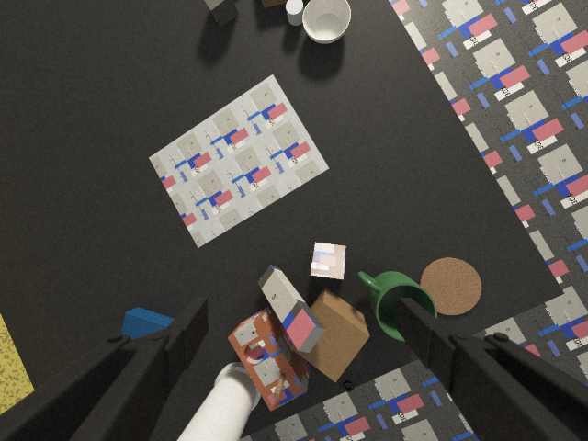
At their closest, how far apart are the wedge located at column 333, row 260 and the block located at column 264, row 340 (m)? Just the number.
0.102
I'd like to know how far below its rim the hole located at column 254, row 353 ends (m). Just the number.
0.012
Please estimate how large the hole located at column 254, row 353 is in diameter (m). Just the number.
0.034
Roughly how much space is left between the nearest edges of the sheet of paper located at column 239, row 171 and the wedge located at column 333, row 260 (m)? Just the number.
0.105
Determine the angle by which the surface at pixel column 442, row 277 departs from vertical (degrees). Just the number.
90
